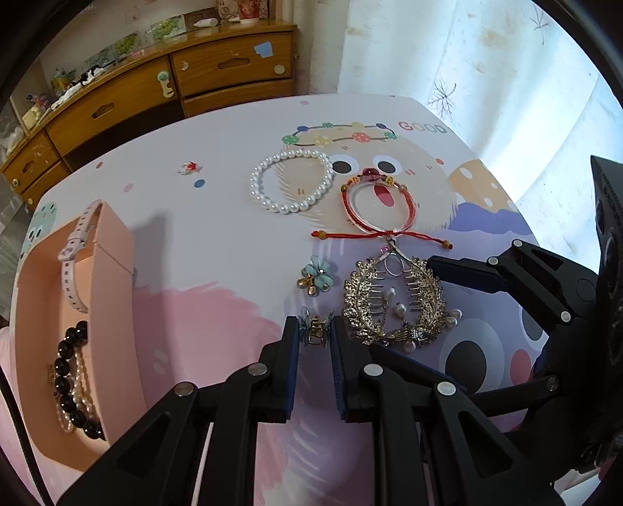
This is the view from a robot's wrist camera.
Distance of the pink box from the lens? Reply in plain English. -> The pink box appears at a camera distance of 12.3 cm.
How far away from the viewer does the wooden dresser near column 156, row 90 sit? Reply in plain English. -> The depth at the wooden dresser near column 156, row 90 is 42.7 cm.
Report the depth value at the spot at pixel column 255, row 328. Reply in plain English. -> From where the picture was taken, the spot at pixel column 255, row 328 is about 13.8 cm away.
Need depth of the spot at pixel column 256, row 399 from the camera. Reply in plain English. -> In camera coordinates, the spot at pixel column 256, row 399 has a depth of 7.0 cm.
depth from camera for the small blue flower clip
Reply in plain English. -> The camera is separated from the small blue flower clip by 13.7 cm.
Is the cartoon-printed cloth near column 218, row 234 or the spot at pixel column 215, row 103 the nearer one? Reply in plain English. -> Between the cartoon-printed cloth near column 218, row 234 and the spot at pixel column 215, row 103, the one closer to the camera is the cartoon-printed cloth near column 218, row 234.
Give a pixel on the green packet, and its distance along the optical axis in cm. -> I don't see any green packet in this image.
